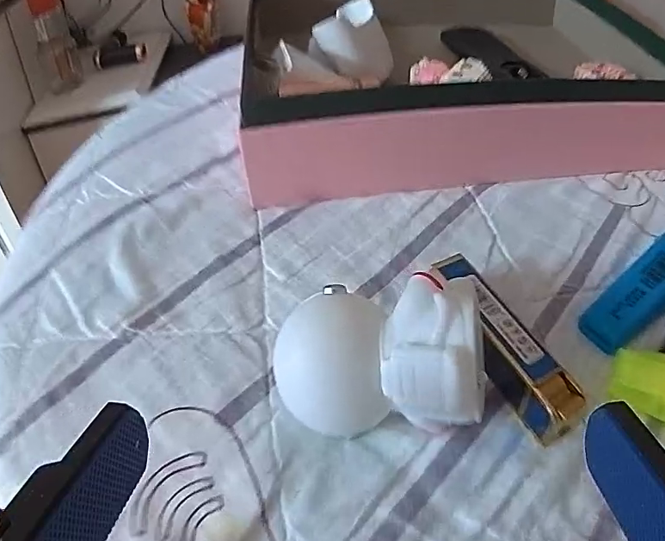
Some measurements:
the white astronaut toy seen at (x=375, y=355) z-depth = 156 mm
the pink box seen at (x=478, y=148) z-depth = 256 mm
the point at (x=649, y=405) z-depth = 163 mm
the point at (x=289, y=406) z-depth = 166 mm
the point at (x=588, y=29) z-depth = 379 mm
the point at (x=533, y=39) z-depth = 412 mm
